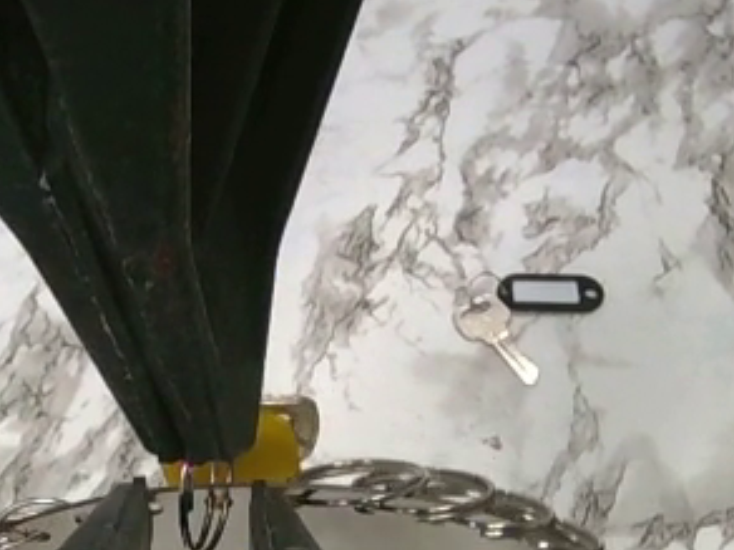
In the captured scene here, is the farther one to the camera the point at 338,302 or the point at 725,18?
the point at 725,18

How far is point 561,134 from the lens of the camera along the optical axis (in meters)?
0.554

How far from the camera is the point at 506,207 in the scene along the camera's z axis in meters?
0.521

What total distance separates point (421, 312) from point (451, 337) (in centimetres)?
2.0

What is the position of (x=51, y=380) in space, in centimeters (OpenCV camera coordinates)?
(-15.3, 5.0, 46.1)

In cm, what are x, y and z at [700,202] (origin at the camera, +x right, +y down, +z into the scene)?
(16.3, -3.4, 51.7)

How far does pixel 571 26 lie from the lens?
0.614 meters

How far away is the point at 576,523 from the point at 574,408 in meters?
0.056

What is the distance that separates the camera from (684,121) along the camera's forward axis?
21.84 inches

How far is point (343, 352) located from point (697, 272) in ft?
0.560

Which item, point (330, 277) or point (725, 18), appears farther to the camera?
point (725, 18)

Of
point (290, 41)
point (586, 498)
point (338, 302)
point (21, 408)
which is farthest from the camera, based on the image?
point (338, 302)

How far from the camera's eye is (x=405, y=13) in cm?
63.3

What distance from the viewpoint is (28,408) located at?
1.480ft

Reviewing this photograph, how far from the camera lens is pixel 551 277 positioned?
483mm

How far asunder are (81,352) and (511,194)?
0.765 feet

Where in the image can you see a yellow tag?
(272,433)

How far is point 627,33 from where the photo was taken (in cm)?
60.7
